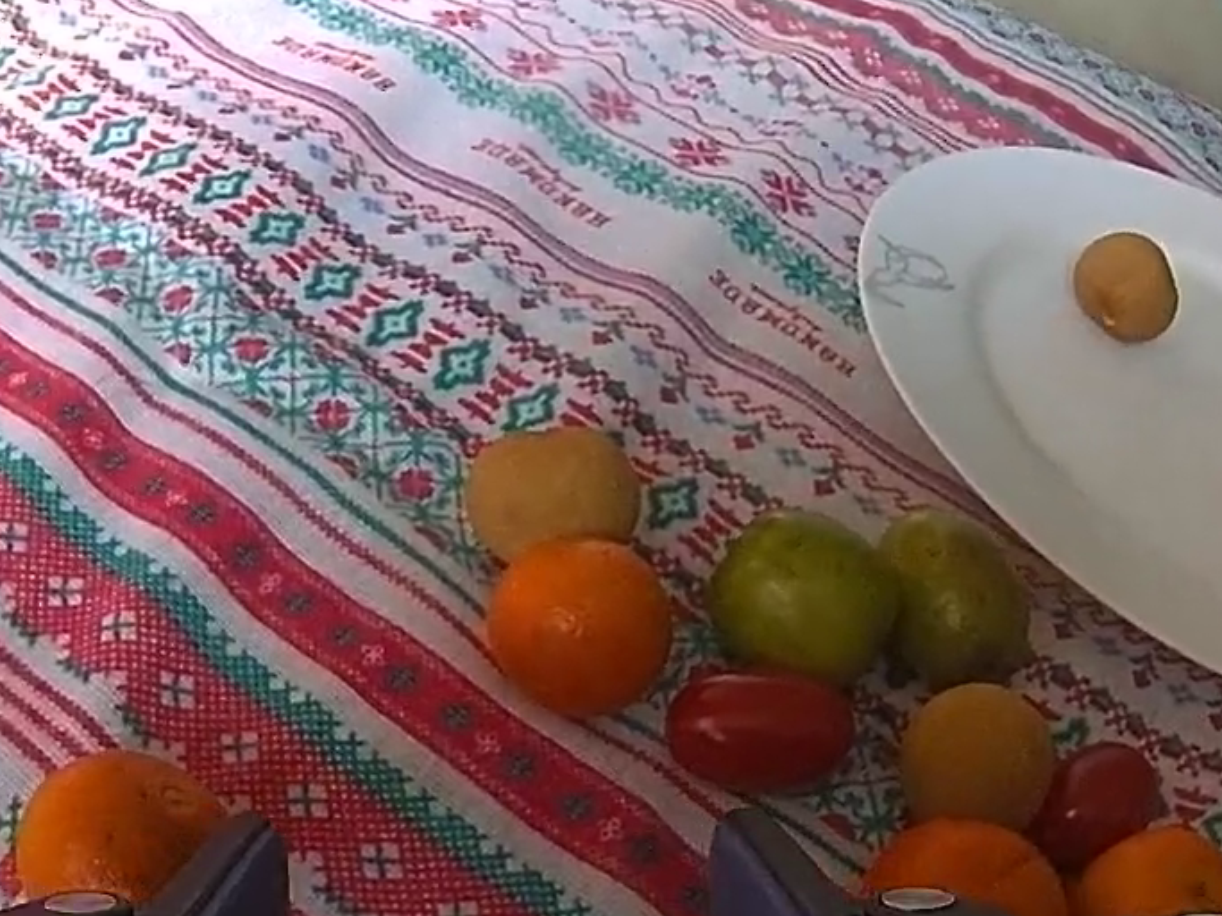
[request] Grasp planning: width of the orange at column 577, row 623? In m, please. Digits only.
[reply] 0.029
[request] teleop here, will the green fruit at column 806, row 598 fit between the pads at 0.076m open?
[reply] yes
[request] Work out how far the green fruit at column 806, row 598 is from the camera's viewpoint. In m, please. Digits only.
[reply] 0.215
[request] If I drew a straight line from the orange at column 577, row 623 to the green fruit at column 806, row 598, how long would it be? In m, please. Digits only.
[reply] 0.039
[request] How far off is the white plate at column 1194, row 476 from whoever took this picture? In m, please. Digits only.
[reply] 0.281
[request] camera to the orange at column 577, row 623 distance pls
In m, please. Digits only.
[reply] 0.205
